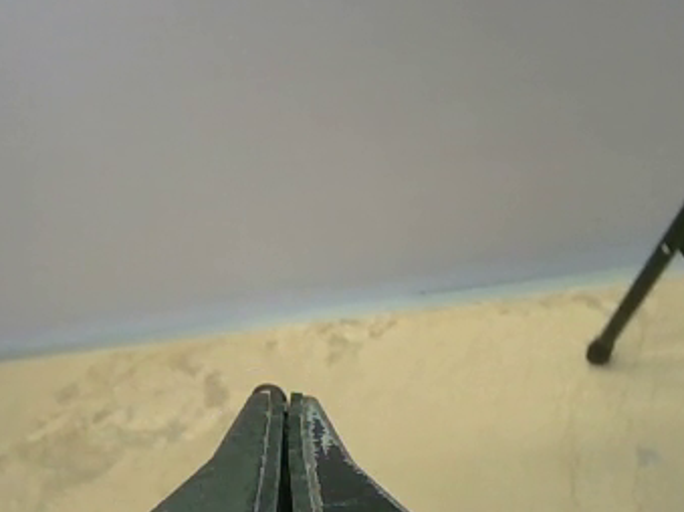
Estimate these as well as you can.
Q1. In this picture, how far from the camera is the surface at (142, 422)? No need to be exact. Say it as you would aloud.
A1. seventy-four centimetres

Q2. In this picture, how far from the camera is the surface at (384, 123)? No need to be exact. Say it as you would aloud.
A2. sixty-seven centimetres

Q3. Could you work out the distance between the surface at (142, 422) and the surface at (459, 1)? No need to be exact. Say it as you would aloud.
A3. forty-six centimetres

